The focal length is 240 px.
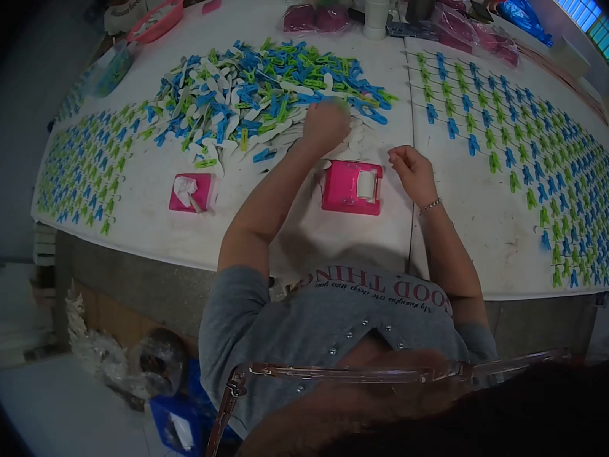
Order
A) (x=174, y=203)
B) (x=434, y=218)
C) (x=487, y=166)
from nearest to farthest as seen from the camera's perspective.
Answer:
(x=434, y=218) < (x=487, y=166) < (x=174, y=203)

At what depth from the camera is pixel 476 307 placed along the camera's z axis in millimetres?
300

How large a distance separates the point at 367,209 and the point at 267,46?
1.821 ft

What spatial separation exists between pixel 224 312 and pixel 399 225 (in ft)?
1.186

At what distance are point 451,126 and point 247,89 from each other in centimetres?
47.2

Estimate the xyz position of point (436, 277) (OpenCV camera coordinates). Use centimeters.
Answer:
(24.3, 9.0, 37.8)

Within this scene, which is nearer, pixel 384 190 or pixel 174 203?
pixel 384 190

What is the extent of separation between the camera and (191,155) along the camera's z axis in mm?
517

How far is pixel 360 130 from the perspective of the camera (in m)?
0.477

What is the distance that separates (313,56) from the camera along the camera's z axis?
1.660 ft

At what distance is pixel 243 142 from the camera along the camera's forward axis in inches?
19.09

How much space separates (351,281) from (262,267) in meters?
0.136

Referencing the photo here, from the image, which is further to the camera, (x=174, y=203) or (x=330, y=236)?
(x=174, y=203)

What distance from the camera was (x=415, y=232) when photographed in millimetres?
433

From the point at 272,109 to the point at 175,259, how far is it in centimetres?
42.1

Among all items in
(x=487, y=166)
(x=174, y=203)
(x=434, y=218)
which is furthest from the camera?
(x=174, y=203)

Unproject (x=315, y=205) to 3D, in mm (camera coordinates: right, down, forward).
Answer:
(22, -47, 474)

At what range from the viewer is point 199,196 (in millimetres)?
506

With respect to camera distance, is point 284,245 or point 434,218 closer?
point 434,218

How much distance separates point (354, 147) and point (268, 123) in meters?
0.199

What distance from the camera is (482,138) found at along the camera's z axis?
0.414m

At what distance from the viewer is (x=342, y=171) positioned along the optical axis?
437mm

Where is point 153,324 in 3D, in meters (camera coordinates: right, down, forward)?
(-1.106, 0.678, 1.329)
